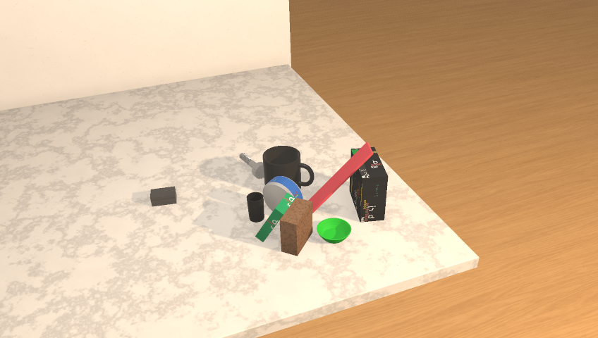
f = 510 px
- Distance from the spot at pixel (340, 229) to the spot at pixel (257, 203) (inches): 7
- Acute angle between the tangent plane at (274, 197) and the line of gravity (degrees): 0
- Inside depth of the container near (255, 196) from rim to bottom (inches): 2
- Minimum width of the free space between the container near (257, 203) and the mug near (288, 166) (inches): 3
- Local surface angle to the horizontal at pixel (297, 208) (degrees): 0
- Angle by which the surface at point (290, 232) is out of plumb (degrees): 0
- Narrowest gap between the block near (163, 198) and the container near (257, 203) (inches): 7
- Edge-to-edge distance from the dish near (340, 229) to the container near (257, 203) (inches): 5
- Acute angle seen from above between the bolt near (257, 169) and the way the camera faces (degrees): 35
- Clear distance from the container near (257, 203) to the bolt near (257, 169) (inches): 5
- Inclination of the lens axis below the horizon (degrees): 33
